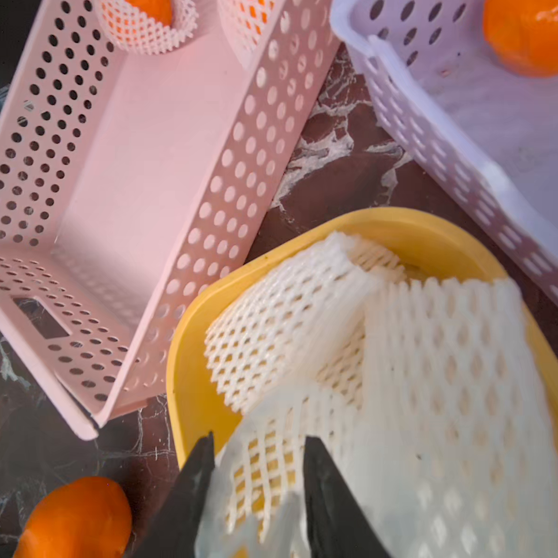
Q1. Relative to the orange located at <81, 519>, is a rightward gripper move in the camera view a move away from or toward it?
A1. away from

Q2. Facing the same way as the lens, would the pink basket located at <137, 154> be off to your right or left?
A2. left

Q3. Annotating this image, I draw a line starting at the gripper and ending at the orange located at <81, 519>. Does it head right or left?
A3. left

